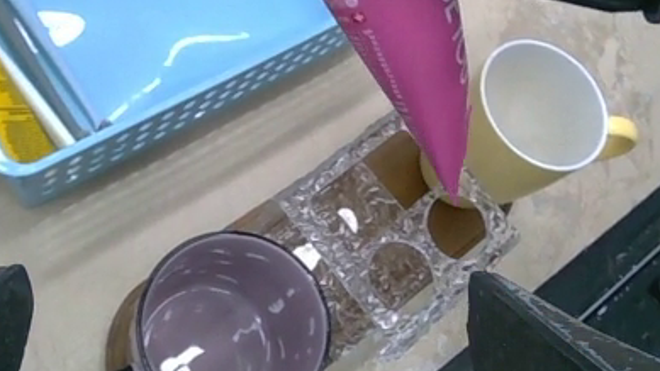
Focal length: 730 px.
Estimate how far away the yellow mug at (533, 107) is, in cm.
41.1
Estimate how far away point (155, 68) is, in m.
0.490
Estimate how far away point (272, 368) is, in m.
0.391
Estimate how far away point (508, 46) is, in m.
0.414
